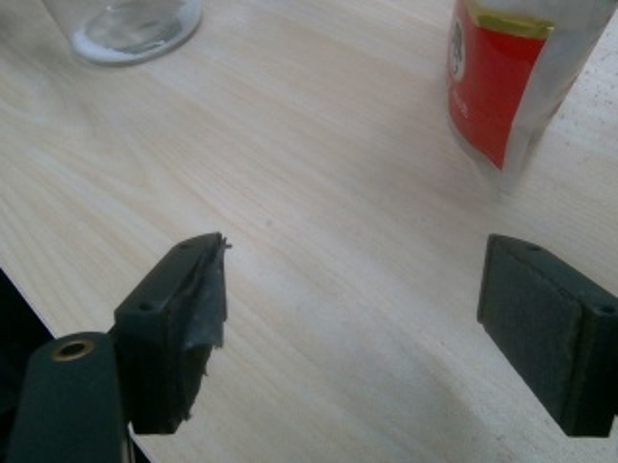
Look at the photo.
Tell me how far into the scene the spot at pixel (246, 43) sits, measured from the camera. 23.8cm from the camera.
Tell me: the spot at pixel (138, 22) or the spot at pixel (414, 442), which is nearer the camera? The spot at pixel (414, 442), by the look of it.
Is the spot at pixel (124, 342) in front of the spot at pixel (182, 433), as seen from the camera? yep
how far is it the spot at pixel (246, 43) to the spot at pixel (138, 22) That's roughly 6.9cm.
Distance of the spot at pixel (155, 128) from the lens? That's 20.7cm.
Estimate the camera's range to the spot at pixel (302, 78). Estimated at 21.5cm.
